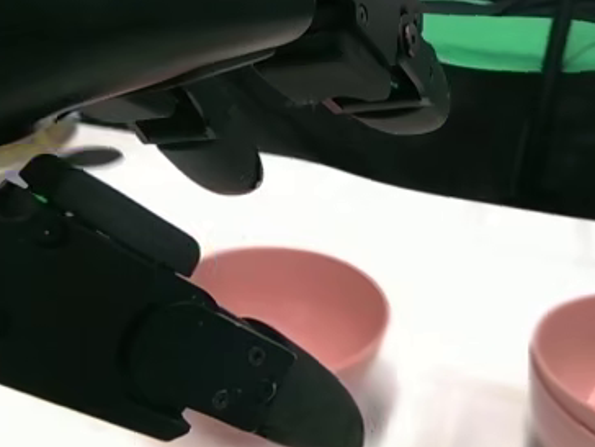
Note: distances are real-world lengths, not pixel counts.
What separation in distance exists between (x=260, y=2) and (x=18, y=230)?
4.5cm

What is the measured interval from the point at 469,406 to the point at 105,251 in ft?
0.933

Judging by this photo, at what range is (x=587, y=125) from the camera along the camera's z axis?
75.8cm

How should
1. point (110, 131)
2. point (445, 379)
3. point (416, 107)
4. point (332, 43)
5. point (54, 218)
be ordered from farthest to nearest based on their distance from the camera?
point (110, 131) > point (445, 379) > point (416, 107) > point (332, 43) > point (54, 218)

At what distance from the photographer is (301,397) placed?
0.406ft

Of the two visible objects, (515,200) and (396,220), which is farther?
(515,200)

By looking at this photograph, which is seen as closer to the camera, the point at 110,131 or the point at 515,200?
the point at 110,131

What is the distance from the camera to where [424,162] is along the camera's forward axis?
0.810 meters

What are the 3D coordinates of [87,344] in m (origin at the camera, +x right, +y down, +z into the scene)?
(-0.031, 0.018, 0.097)

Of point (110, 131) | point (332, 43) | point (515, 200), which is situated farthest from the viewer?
point (515, 200)

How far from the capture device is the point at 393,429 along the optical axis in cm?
32.2

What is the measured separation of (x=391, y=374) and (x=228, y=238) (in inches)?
7.35

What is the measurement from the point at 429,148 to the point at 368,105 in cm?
67.4

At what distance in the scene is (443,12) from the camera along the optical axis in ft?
3.227

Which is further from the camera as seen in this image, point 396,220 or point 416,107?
point 396,220

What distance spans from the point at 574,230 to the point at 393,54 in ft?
1.486

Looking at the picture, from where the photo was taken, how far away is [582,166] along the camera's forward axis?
769 mm

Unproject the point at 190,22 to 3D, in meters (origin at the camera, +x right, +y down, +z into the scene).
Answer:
(-0.013, -0.025, 0.080)

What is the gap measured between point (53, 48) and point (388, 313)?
0.890 ft

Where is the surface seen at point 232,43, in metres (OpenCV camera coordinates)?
(-0.009, -0.025, 0.088)

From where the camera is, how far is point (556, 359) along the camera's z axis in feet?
1.074

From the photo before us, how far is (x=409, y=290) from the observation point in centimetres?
44.0

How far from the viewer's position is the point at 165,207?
539 millimetres
